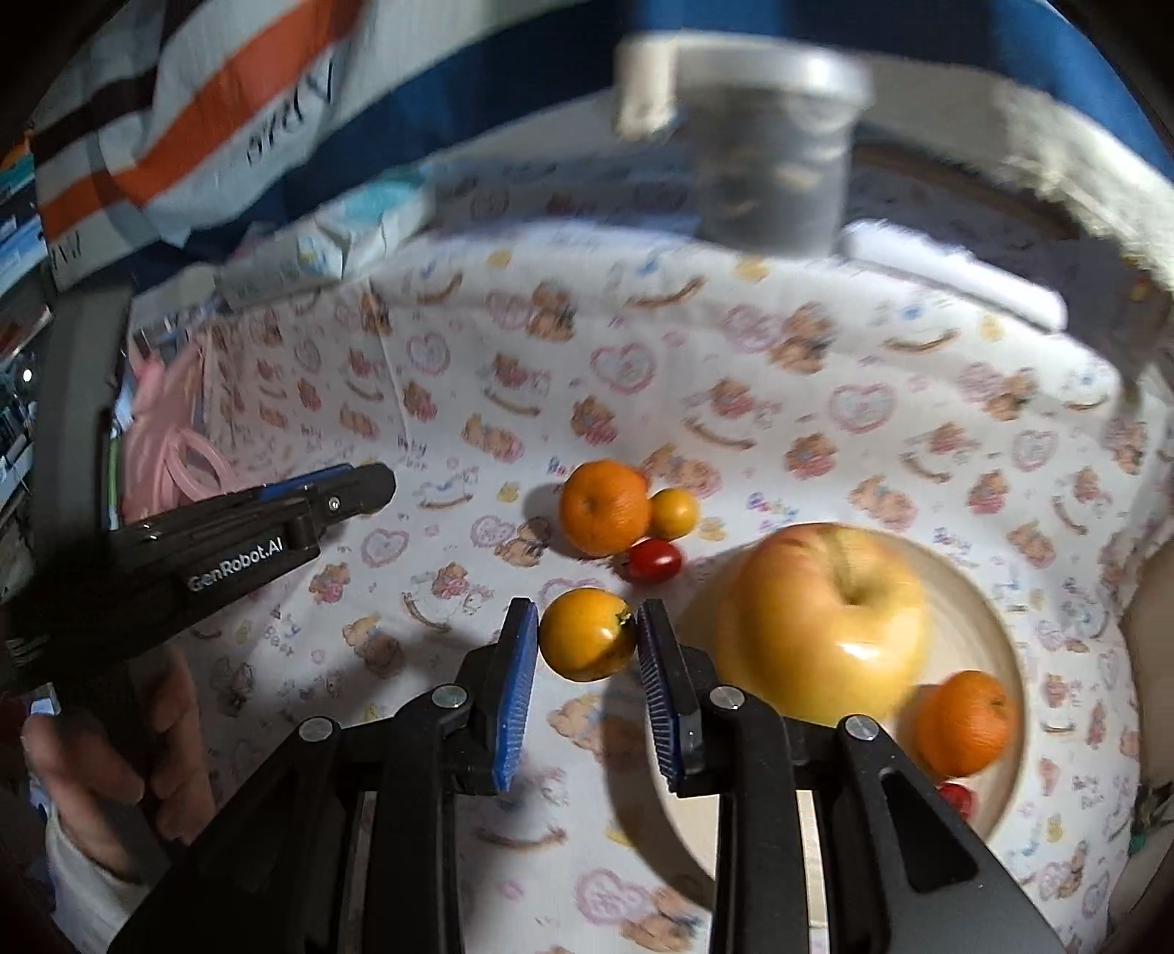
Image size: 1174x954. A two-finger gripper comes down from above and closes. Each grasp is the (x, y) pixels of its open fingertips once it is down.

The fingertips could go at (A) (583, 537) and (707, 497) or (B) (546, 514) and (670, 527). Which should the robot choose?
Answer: B

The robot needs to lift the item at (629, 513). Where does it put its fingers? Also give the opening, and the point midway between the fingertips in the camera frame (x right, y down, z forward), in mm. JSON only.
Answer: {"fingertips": [[555, 505], [699, 558]], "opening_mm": 88, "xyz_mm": [19, 19, 242]}

